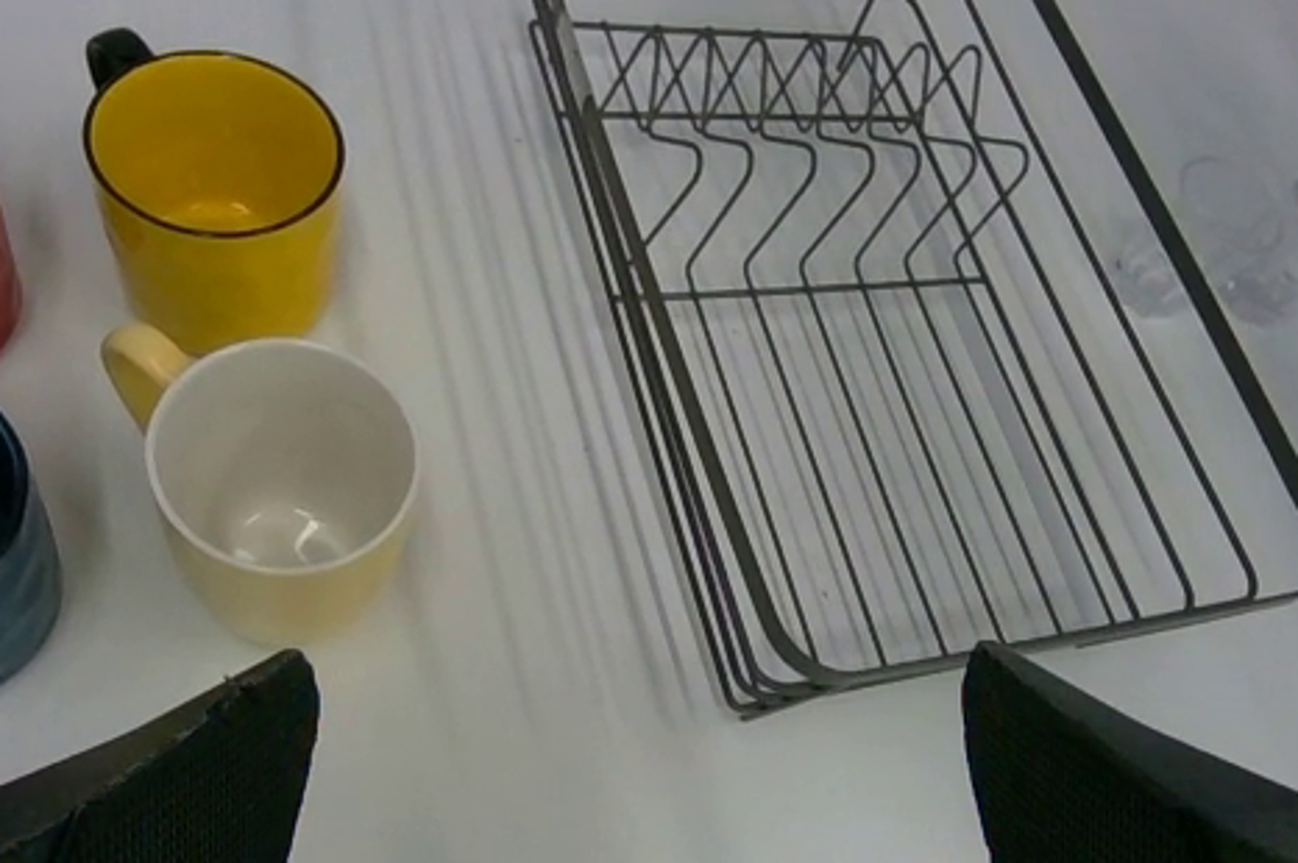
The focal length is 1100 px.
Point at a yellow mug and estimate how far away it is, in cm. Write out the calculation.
Position in the image: (282, 460)
Edge pixels: (240, 345), (341, 628)
Span in pixels = sqrt((341 - 240)**2 + (628 - 345)**2) = 300 px
Actual span ~ 10.2 cm
Depth = focal length * actual span / span in pixels = 1100 * 10.2 / 300 = 37.4 cm
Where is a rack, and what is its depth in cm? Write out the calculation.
Position in the image: (853, 327)
Edge pixels: (607, 312), (1141, 165)
Span in pixels = sqrt((1141 - 607)**2 + (312 - 165)**2) = 554 px
Actual span ~ 25.4 cm
Depth = focal length * actual span / span in pixels = 1100 * 25.4 / 554 = 50.4 cm
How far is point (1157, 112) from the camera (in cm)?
70.0
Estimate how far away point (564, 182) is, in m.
0.536
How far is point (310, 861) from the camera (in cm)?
37.7
